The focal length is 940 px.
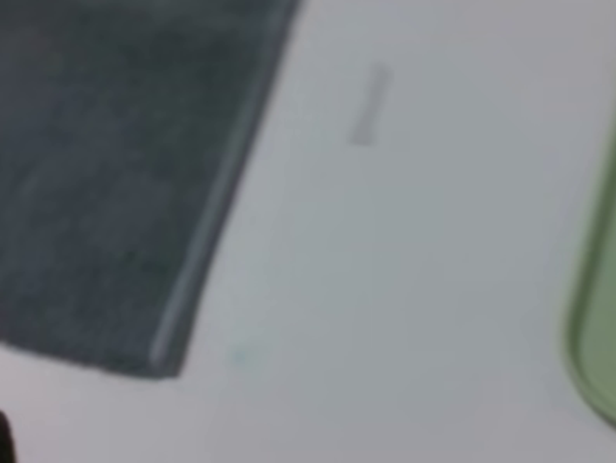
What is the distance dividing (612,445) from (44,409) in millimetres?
228

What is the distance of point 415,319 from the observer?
39.1cm

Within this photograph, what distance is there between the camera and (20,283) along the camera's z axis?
1.284ft

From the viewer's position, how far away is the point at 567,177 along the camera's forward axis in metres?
0.406

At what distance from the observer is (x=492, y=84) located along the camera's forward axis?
16.42 inches

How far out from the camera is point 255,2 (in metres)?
0.417

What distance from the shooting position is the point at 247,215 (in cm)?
40.3

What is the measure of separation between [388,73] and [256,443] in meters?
0.169

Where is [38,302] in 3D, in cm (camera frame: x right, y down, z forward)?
(-10.9, 2.9, 39.0)

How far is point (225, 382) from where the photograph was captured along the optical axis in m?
0.386

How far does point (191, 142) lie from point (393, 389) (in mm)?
134

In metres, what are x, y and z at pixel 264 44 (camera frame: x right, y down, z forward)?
(-0.019, -0.081, 0.413)

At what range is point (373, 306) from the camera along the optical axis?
393 millimetres

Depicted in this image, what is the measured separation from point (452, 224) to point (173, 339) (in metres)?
0.126

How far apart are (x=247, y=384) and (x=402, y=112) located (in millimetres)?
135

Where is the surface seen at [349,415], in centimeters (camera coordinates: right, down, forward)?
(1.7, 7.4, 38.2)

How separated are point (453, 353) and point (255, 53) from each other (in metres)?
0.154

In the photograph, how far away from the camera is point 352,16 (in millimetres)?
426
